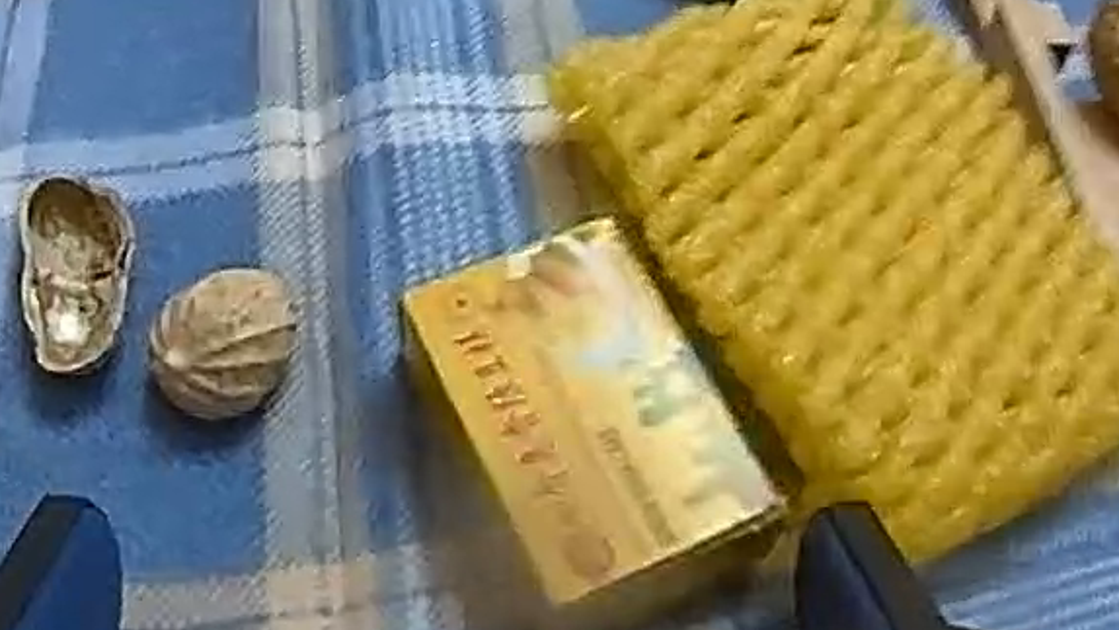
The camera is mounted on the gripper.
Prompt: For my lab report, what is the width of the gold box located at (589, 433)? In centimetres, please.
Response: The gold box located at (589, 433): about 2.6 centimetres.

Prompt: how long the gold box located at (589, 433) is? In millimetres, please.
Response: Somewhere around 43 millimetres.

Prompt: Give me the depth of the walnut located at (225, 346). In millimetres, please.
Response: 137 millimetres.

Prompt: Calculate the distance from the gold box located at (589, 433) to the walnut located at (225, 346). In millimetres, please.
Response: I get 44 millimetres.

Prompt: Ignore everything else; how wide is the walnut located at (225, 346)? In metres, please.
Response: Close to 0.018 metres.

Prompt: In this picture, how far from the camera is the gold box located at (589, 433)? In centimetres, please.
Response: The depth is 12.1 centimetres.

